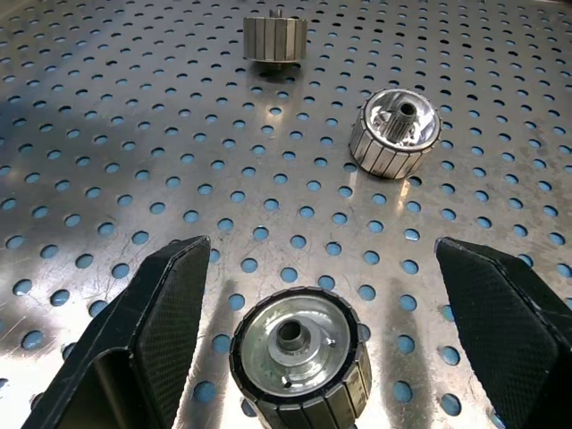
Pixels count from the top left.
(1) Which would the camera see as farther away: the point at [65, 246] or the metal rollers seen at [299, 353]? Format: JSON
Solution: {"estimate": "point at [65, 246]"}
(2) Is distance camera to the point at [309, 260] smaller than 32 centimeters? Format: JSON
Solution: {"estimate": true}
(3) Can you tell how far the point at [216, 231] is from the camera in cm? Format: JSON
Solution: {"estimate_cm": 14.6}
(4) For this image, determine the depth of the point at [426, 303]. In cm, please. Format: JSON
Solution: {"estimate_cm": 13.1}
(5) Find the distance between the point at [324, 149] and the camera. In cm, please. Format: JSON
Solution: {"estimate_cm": 17.6}
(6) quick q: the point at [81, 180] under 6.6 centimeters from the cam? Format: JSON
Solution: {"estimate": false}
